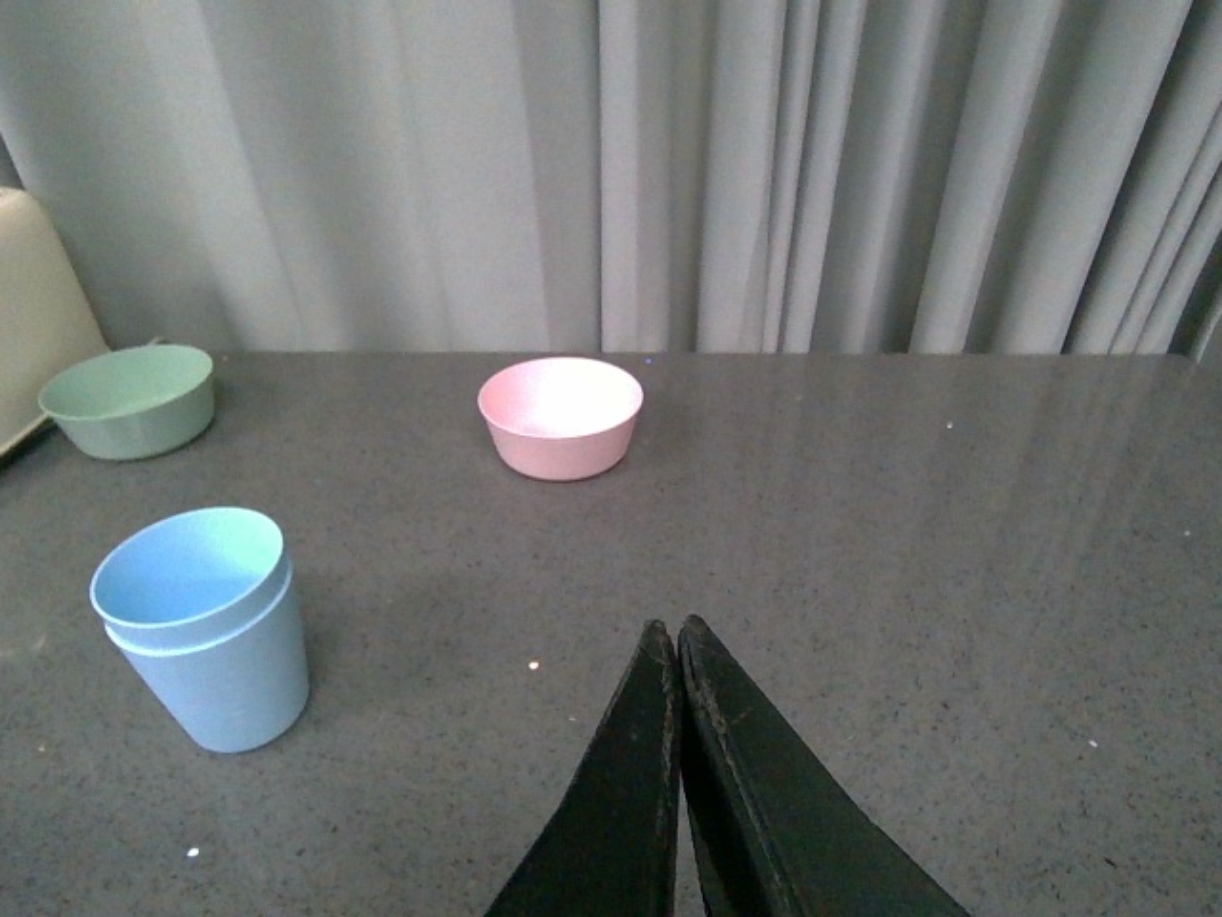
(1) Give me the longest visible dimension of the nested blue cups at <203, 619>.
A: 21.6 inches
B: 4.5 inches
C: 9.8 inches
D: 2.0 inches
Solution: B
(2) What depth does the camera see the counter at <917, 535> at?
A: 19.4 inches
B: 34.4 inches
Solution: A
(3) At what distance from the camera does the pink bowl at <558, 413> appear?
A: 51.2 inches
B: 24.1 inches
Solution: B
